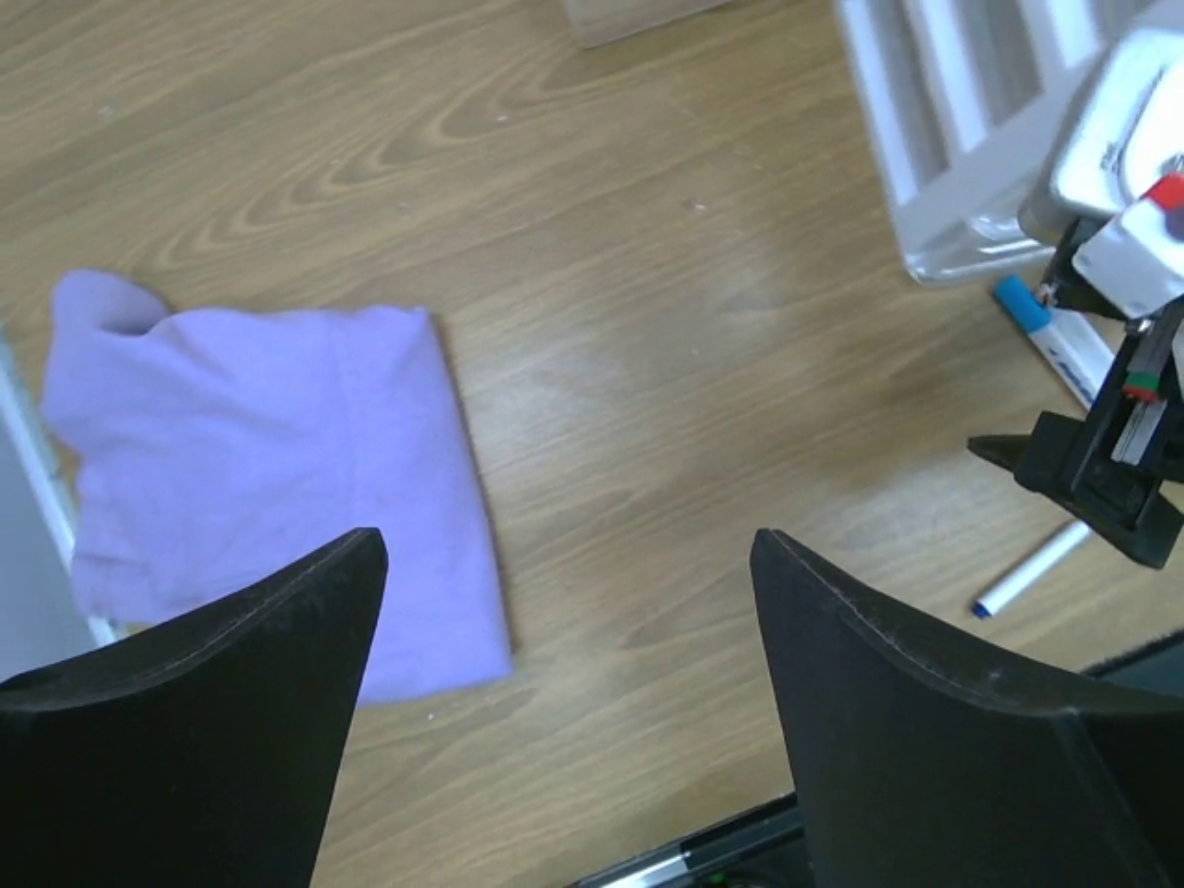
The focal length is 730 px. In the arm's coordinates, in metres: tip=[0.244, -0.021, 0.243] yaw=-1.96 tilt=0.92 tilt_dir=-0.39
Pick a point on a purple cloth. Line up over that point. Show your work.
Purple cloth: pixel (235, 435)
Going straight down, the gripper lands at: (589, 508)
Gap right in the picture ≈ -0.166 m
Gap up in the picture ≈ 0.036 m
Picture right, in the arm's axes = (cos(yaw), sin(yaw)) = (cos(-1.96), sin(-1.96)) = (-0.379, -0.925)
Picture up, in the arm's axes = (-sin(yaw), cos(yaw)) = (0.925, -0.379)
Move = gap right · picture right + gap up · picture up = -0.166 · (-0.379, -0.925) + 0.036 · (0.925, -0.379) = (0.096, 0.140) m
New position = tip + move = (0.244, -0.021) + (0.096, 0.140) = (0.340, 0.119) m
Distance to move = √(0.096² + 0.140²) = 0.170 m
Already lined up (within 0.02 m)? 0.170 ≥ 0.02, so no
